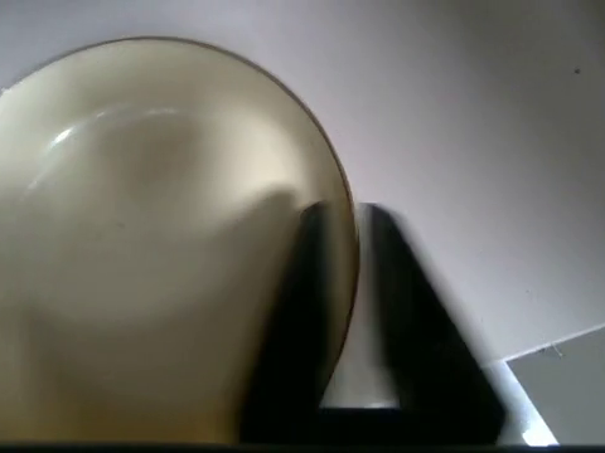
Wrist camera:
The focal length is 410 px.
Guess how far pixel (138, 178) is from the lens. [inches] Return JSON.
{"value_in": 6.7}

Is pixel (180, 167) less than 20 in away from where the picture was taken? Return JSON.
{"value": true}

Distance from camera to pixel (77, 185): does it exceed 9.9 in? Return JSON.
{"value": false}

